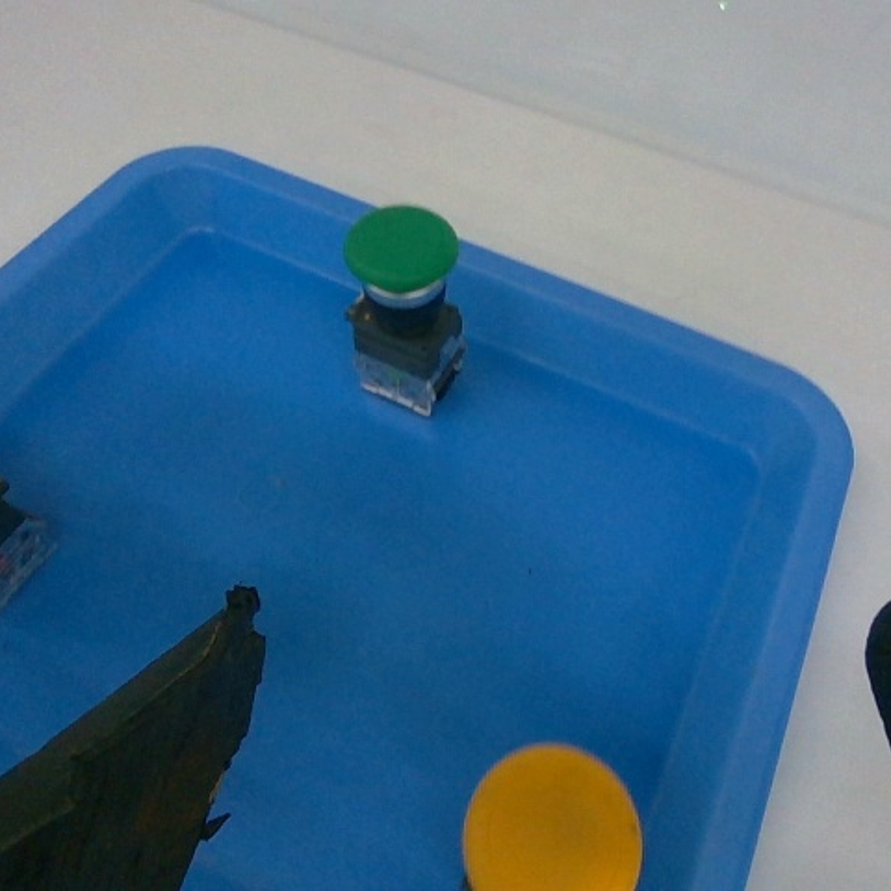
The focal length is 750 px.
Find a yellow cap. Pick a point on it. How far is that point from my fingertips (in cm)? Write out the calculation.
Where the fingertips would meet: at (563, 637), depth ≈ 10.1 cm
Yellow cap: at (554, 825), depth ≈ 15.9 cm
Forward = object depth − fingertip depth = 15.9 − 10.1 = 5.8 cm
Right of the fingertips ≈ 0.3 cm
Down from the fingertips ≈ 5.3 cm
Distance = √(forward² + right² + down²) = √(5.8² + 0.3² + 5.3²) = 7.9 cm
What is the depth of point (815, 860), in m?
0.227
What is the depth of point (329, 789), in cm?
22.7
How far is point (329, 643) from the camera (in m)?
0.252
